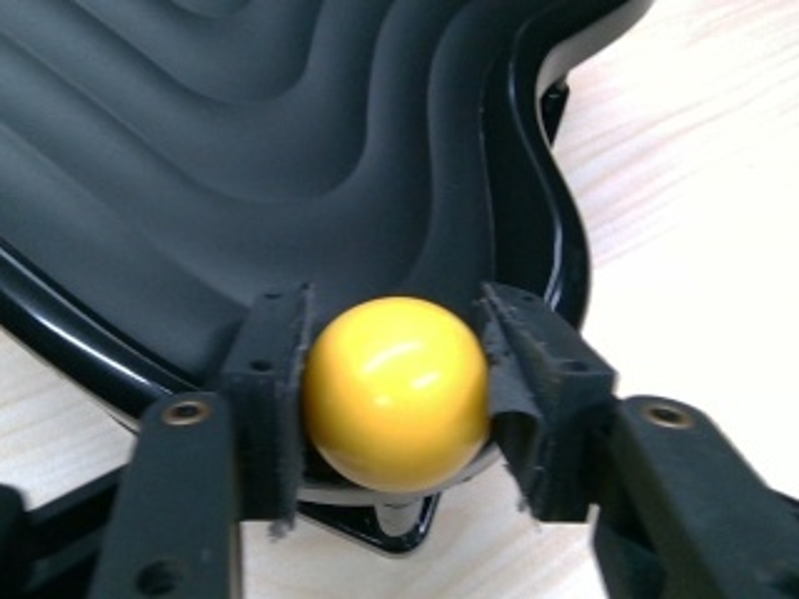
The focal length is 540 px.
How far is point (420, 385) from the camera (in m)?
0.08
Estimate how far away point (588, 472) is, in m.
0.07
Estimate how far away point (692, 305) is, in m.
0.24
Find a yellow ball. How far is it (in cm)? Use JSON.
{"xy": [395, 408], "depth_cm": 8.1}
